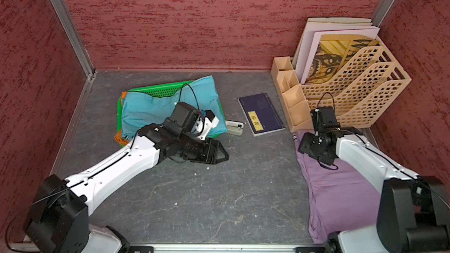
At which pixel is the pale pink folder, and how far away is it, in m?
(316, 27), 0.994 m
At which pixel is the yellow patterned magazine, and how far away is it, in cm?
(332, 52), 99.5 cm
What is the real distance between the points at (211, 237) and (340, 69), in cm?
75.5
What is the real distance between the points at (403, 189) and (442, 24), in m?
0.59
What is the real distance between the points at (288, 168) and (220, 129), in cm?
28.5
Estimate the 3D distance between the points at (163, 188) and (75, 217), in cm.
50.7
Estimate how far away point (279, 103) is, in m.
1.11
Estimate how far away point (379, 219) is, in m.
0.49
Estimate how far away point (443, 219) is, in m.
0.44
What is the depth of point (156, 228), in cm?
81.7
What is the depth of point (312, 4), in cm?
100.3
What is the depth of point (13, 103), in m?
0.78
